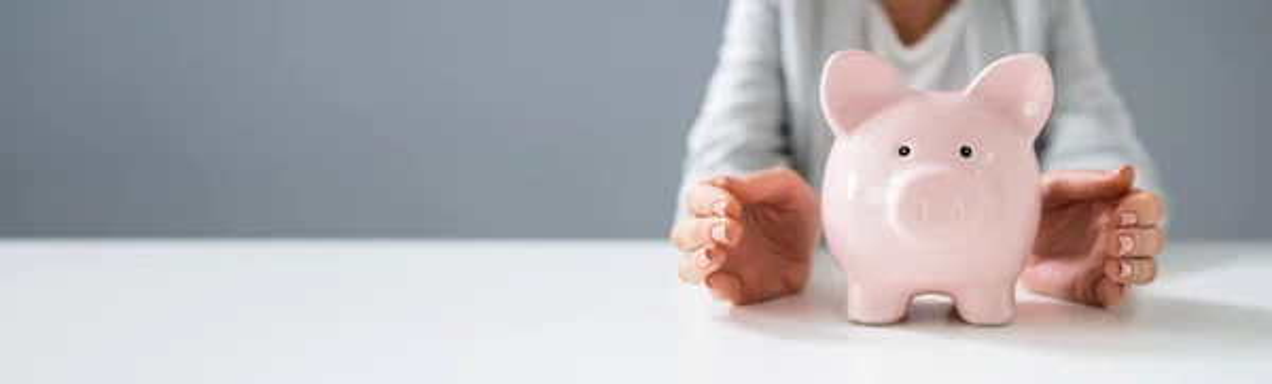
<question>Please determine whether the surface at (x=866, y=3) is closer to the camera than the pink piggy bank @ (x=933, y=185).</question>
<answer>Nope</answer>
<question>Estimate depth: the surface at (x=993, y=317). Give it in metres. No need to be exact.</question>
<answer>Approximately 1.24 m.</answer>
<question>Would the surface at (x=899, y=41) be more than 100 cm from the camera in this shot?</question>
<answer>Yep</answer>
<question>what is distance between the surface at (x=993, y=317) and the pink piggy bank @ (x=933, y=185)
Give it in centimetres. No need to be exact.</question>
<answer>It comes to 11 cm.</answer>
